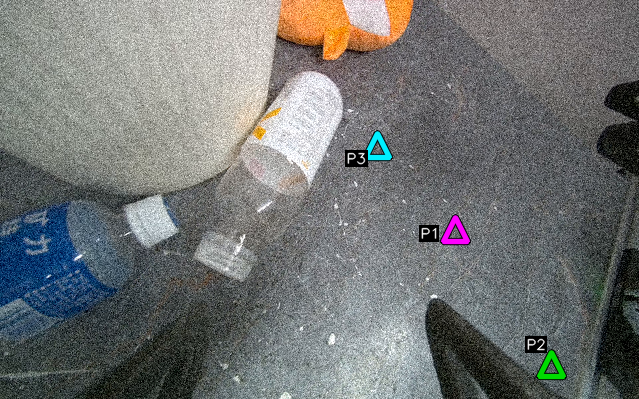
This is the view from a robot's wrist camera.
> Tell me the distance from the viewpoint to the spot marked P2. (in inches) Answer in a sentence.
From the viewpoint of this photo, the spot marked P2 is 9.0 inches away.
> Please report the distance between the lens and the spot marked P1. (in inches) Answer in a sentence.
The spot marked P1 has a depth from the camera of 10.5 inches.
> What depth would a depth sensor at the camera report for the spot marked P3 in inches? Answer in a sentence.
Judging by eye, the spot marked P3 is 11.3 inches from the camera.
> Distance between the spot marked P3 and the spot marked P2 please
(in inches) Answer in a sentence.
In the real scene, the spot marked P3 and the spot marked P2 are separated by 11.1 inches, point to point.
